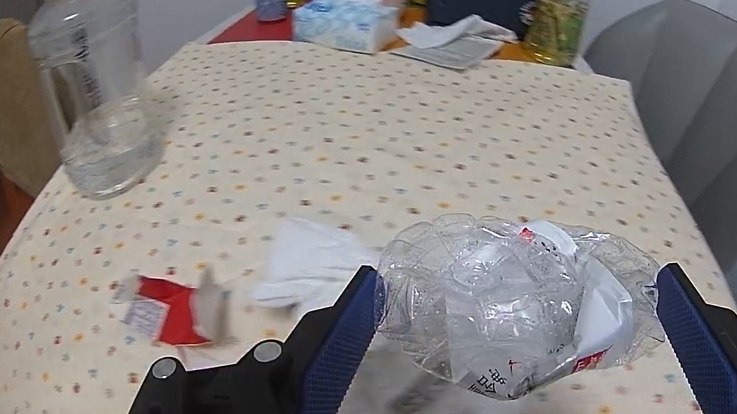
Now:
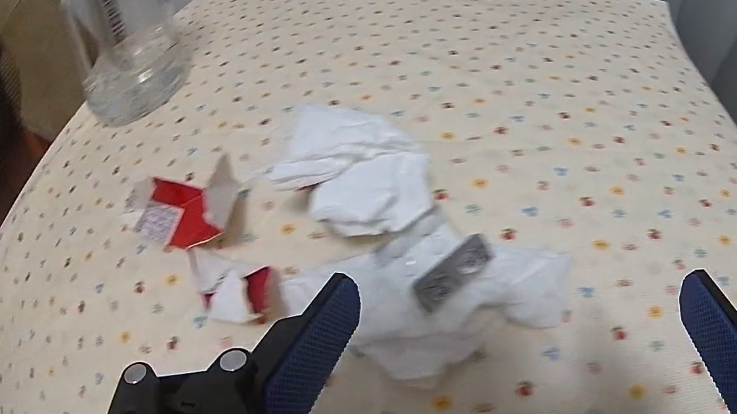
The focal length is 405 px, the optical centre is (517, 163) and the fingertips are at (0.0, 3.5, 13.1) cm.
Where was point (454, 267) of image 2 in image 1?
[426, 386]
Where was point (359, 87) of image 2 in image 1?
[330, 186]
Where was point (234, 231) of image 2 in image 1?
[219, 336]
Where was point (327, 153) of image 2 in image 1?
[305, 274]
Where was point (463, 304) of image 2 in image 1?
[433, 413]
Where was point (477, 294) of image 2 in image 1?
[446, 406]
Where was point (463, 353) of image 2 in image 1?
out of view
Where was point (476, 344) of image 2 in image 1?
out of view
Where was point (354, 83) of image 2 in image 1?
[324, 181]
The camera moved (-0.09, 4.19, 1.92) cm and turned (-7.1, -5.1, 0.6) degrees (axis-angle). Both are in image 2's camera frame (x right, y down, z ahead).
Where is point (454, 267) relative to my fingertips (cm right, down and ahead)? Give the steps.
Same point in image 1: (426, 386)
Lens distortion: too large to triangulate
Estimated depth ≈ 16.6 cm
Right of the camera ≈ -2.7 cm
Down from the camera ≈ 4.4 cm
Offset = (right, down, depth) - fingertips = (-2.7, 4.4, 16.6) - (0.0, 3.5, 13.1) = (-2.7, 0.9, 3.5) cm
Between the fingers? no
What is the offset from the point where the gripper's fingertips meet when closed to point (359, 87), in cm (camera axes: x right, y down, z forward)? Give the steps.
Same point in image 1: (330, 186)
Lens distortion: too large to triangulate
Estimated depth ≈ 30.2 cm
Right of the camera ≈ -12.6 cm
Down from the camera ≈ -6.0 cm
Offset = (right, down, depth) - fingertips = (-12.6, -6.0, 30.2) - (0.0, 3.5, 13.1) = (-12.6, -9.5, 17.1) cm
Between the fingers? no
